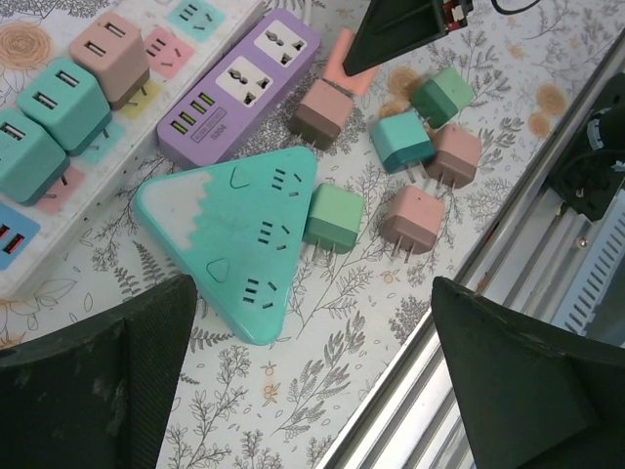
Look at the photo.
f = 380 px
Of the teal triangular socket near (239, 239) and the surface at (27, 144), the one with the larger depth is the teal triangular socket near (239, 239).
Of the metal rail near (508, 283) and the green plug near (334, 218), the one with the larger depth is the metal rail.
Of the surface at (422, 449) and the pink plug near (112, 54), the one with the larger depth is the surface at (422, 449).
